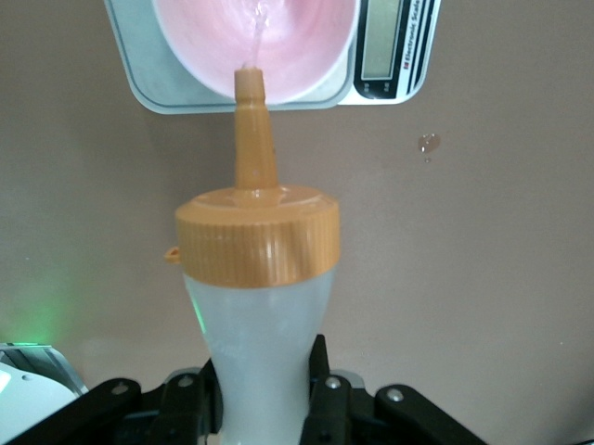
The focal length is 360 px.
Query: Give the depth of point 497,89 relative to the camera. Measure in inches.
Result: Approx. 10.9 inches.
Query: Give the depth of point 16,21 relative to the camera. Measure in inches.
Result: Approx. 9.4 inches.
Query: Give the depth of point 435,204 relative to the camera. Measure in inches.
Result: Approx. 13.5 inches.
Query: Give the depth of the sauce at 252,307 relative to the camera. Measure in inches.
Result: Approx. 3.9 inches.
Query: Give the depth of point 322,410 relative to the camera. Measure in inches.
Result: Approx. 3.9 inches.
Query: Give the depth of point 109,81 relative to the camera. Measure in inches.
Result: Approx. 10.4 inches.
